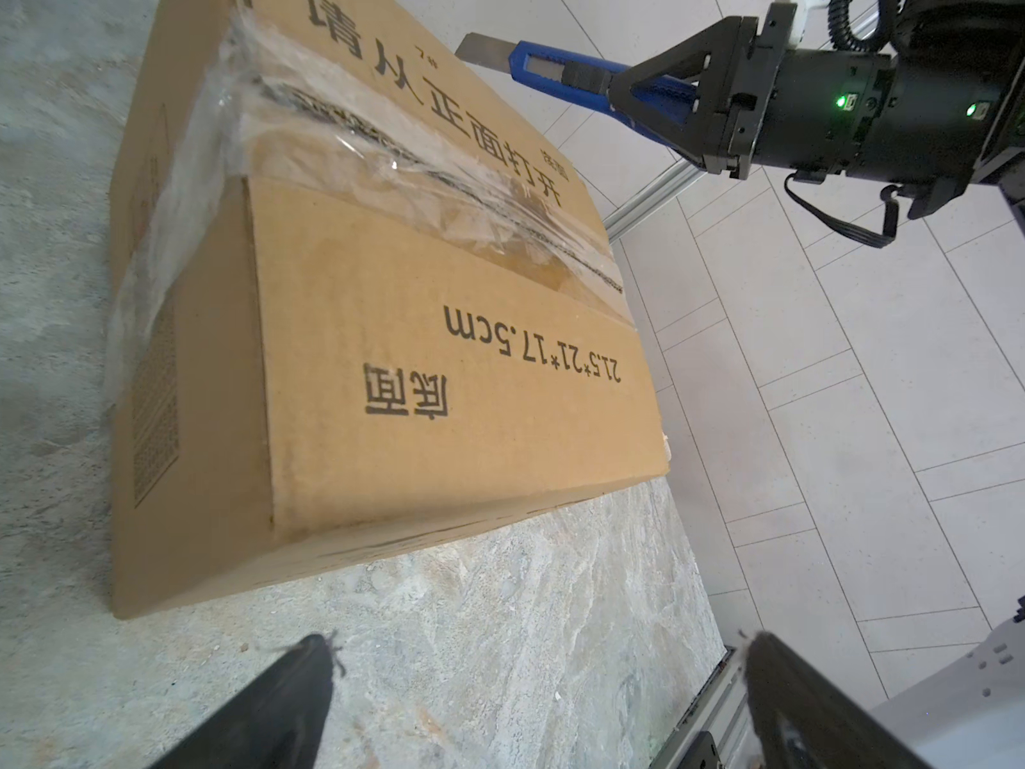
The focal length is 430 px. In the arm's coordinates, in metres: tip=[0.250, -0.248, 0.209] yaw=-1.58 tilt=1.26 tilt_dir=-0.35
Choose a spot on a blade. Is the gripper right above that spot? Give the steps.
Blade: pixel (487, 52)
Where the gripper would land: (220, 715)
Offset right in the picture ≈ -0.024 m (measured in the arm's xy plane; from this camera angle, the point appears right of the landing spot)
Offset up in the picture ≈ 0.382 m
Picture right, in the arm's axes = (cos(yaw), sin(yaw)) = (cos(-1.58), sin(-1.58)) = (-0.009, -1.000)
Picture up, in the arm's axes = (-sin(yaw), cos(yaw)) = (1.000, -0.009)
Move = offset right × picture right + offset up × picture up = -0.024 × (-0.009, -1.000) + 0.382 × (1.000, -0.009) = (0.382, 0.021) m
Goal = tip + move = (0.250, -0.248) + (0.382, 0.021) = (0.632, -0.227) m
Length of the move = √(0.382² + 0.021²) = 0.383 m
Lined up (within 0.02 m)? 0.383 ≥ 0.02, so no
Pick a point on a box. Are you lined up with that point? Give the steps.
Box: pixel (380, 382)
Where the gripper would land: (220, 715)
Offset right in the picture ≈ -0.043 m (measured in the arm's xy plane; from this camera angle, the point appears right of the landing spot)
Offset up in the picture ≈ 0.058 m
Picture right, in the arm's axes = (cos(yaw), sin(yaw)) = (cos(-1.58), sin(-1.58)) = (-0.009, -1.000)
Picture up, in the arm's axes = (-sin(yaw), cos(yaw)) = (1.000, -0.009)
Move = offset right × picture right + offset up × picture up = -0.043 × (-0.009, -1.000) + 0.058 × (1.000, -0.009) = (0.058, 0.042) m
Goal = tip + move = (0.250, -0.248) + (0.058, 0.042) = (0.308, -0.206) m
Length of the move = √(0.058² + 0.042²) = 0.072 m
Lined up (within 0.02 m)? 0.072 ≥ 0.02, so no
